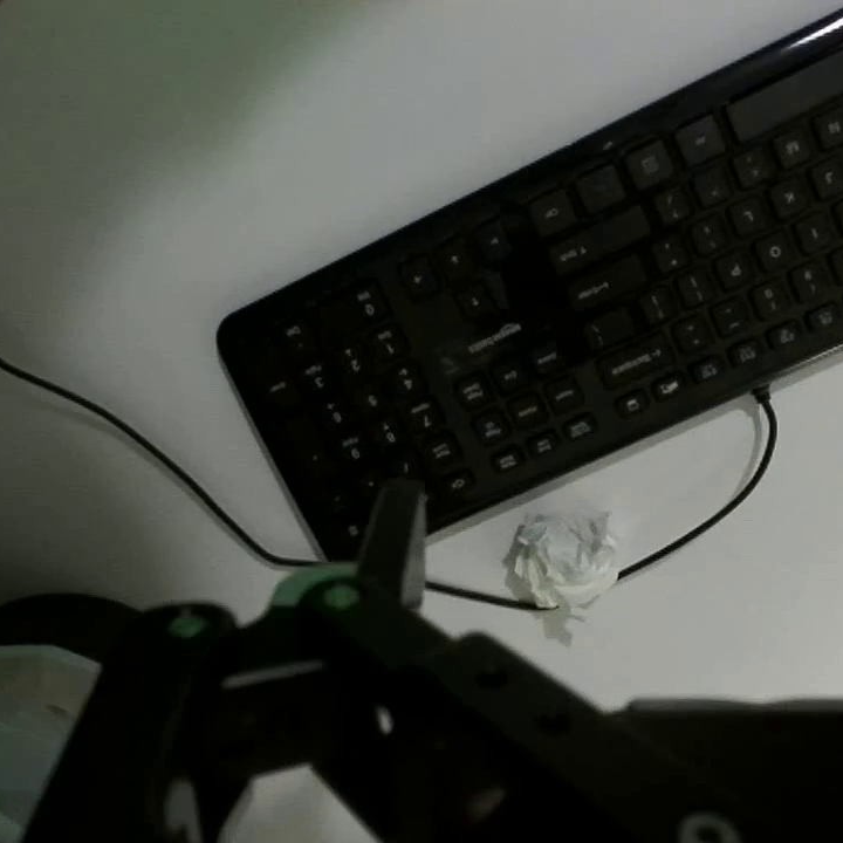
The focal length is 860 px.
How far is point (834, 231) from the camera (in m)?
0.383
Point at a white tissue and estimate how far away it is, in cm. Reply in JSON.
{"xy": [567, 546], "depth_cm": 42.0}
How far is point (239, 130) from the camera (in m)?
0.392
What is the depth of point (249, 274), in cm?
41.0
